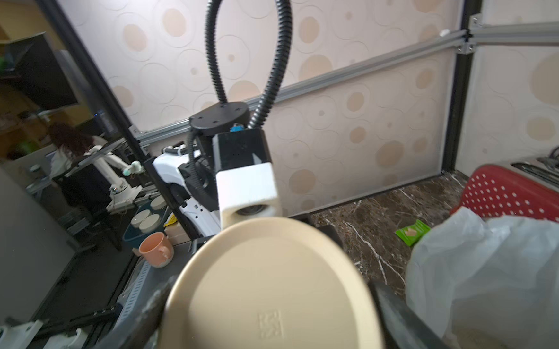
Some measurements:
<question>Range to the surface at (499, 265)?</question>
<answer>30.3 centimeters.</answer>
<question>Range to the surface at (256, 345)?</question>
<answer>7.4 centimeters.</answer>
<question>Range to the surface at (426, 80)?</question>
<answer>70.2 centimeters.</answer>
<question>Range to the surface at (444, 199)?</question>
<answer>71.9 centimeters.</answer>
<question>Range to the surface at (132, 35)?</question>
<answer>53.3 centimeters.</answer>
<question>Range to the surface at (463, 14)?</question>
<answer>61.5 centimeters.</answer>
